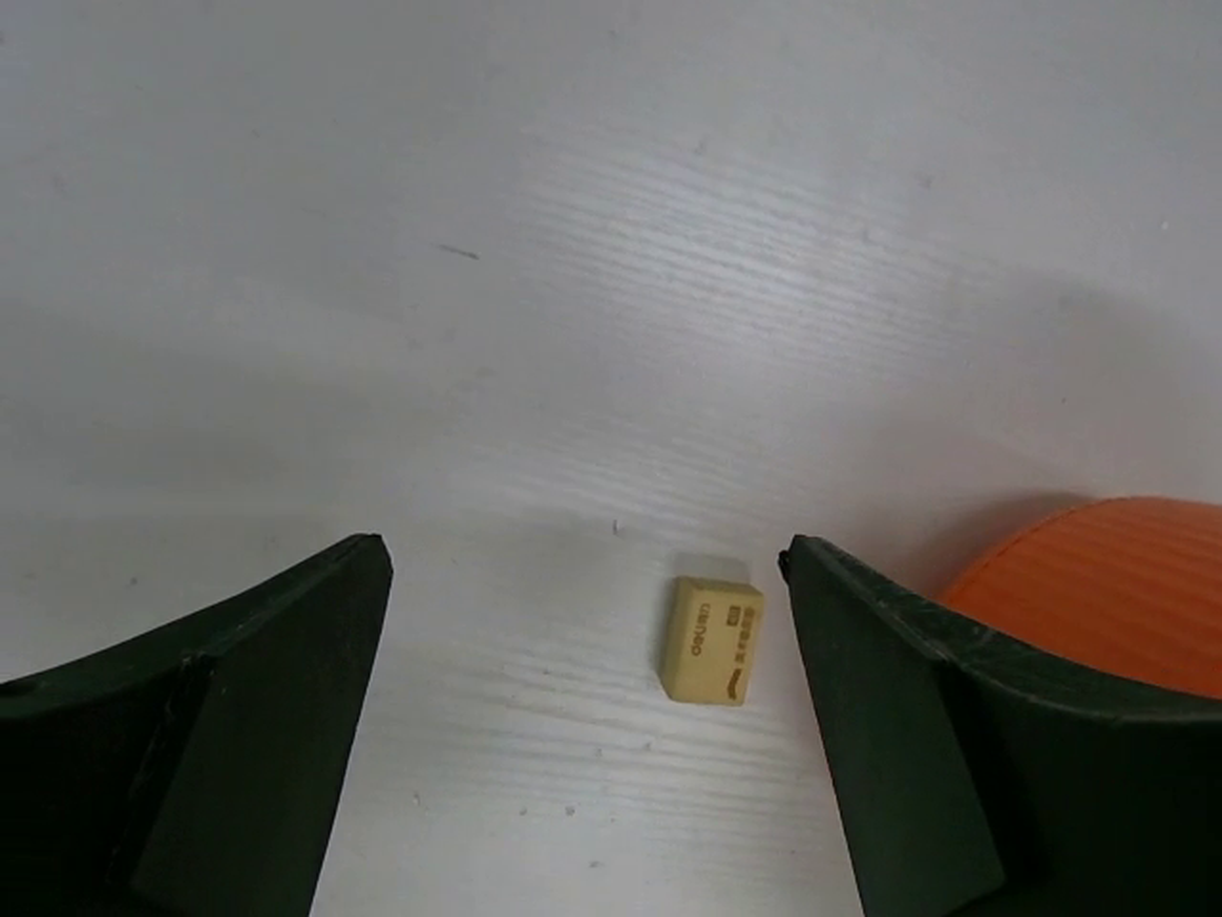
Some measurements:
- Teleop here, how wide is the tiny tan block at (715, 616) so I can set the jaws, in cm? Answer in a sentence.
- The width of the tiny tan block at (715, 616) is 2.3 centimetres.
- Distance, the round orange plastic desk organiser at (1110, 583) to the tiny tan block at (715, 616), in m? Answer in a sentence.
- The segment joining the round orange plastic desk organiser at (1110, 583) and the tiny tan block at (715, 616) has a length of 0.092 metres.
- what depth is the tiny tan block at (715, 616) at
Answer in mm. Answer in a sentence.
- From the lens, the tiny tan block at (715, 616) is about 200 millimetres away.
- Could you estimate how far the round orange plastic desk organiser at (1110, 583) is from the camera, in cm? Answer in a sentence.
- Along the camera's viewing axis, the round orange plastic desk organiser at (1110, 583) is 16.6 centimetres out.
